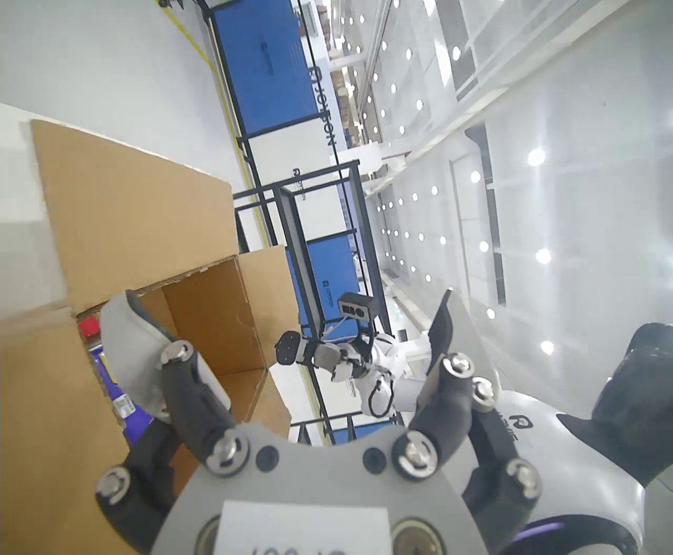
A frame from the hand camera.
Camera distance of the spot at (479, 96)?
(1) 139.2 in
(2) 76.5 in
1
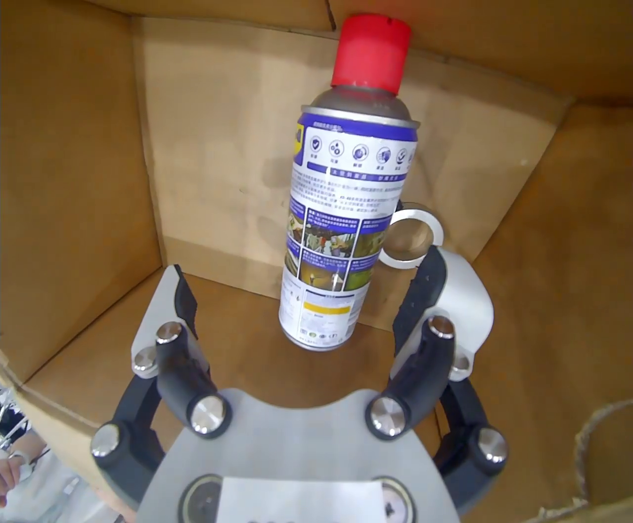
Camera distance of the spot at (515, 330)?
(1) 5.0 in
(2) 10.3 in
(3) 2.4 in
1
